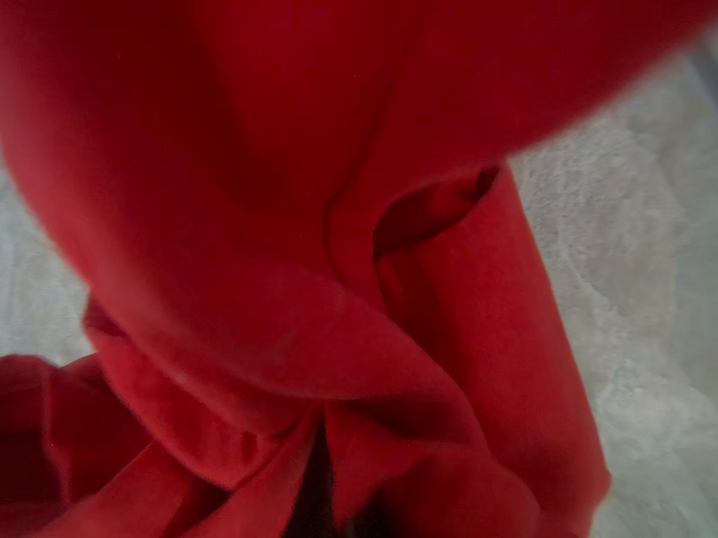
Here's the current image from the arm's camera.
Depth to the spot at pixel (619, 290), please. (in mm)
Estimated at 161 millimeters.
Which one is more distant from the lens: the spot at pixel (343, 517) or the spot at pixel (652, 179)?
The spot at pixel (652, 179) is more distant.
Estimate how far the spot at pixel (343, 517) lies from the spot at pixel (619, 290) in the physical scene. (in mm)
Roughly 171 millimeters.
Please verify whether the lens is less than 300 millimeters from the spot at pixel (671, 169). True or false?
True.
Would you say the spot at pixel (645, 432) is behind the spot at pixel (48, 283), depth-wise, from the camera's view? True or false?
False.
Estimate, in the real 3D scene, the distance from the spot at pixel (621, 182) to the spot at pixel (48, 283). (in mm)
roughly 424 millimeters
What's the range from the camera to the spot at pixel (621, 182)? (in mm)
The camera is 156 millimeters from the spot at pixel (621, 182).
